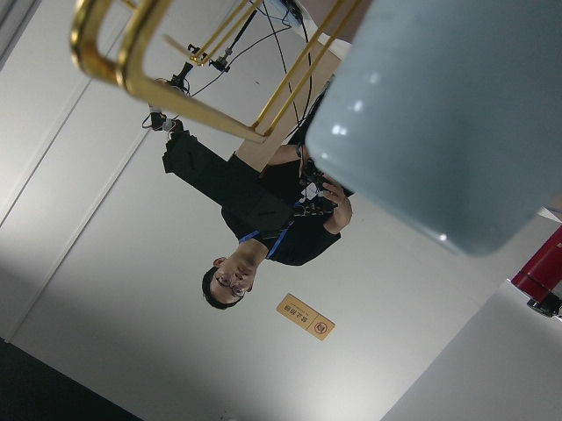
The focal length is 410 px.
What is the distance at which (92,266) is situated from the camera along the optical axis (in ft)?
8.826

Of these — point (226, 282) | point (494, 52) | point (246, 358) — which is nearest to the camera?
point (494, 52)

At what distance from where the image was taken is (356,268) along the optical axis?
2.749 m

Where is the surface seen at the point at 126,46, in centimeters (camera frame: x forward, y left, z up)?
(9.2, 3.5, 3.7)

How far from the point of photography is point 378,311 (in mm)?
2816

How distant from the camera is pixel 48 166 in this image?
2.517m

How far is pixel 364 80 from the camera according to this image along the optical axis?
12.7 cm

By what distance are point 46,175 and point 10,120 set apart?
37.4cm

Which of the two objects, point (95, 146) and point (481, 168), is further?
point (95, 146)

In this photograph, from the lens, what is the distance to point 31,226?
2.603 metres

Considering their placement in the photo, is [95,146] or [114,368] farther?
[114,368]

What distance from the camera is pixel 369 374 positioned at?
2.912m

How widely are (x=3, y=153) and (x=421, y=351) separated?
3040 millimetres

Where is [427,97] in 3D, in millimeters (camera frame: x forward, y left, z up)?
(115, -41, 32)

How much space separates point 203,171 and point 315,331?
6.358 feet

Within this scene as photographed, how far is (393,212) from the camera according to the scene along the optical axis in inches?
4.99

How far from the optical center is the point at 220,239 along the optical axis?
8.790 ft

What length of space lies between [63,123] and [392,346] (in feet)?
8.570

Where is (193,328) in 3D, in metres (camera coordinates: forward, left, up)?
(2.806, 0.601, -0.802)

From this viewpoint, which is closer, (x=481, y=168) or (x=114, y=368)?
(x=481, y=168)

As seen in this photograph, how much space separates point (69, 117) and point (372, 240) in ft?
6.731

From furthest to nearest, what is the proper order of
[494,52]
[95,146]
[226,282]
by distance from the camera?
[95,146]
[226,282]
[494,52]

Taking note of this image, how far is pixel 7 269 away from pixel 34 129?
3.142ft
